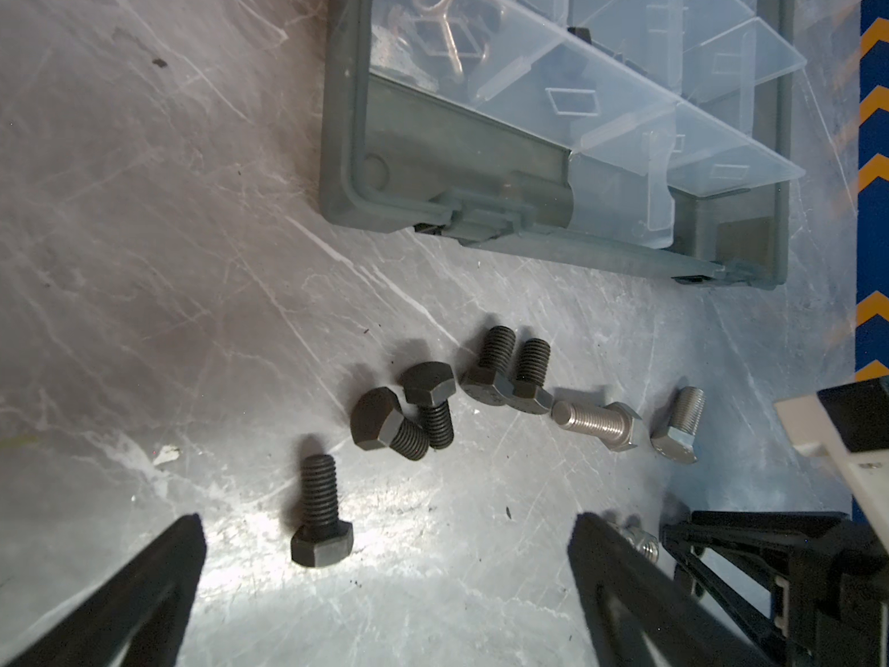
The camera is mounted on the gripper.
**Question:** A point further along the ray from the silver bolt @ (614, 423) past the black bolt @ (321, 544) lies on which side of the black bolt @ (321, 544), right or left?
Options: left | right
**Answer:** left

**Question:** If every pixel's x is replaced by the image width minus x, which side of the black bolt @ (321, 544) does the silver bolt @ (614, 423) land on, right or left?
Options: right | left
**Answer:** left

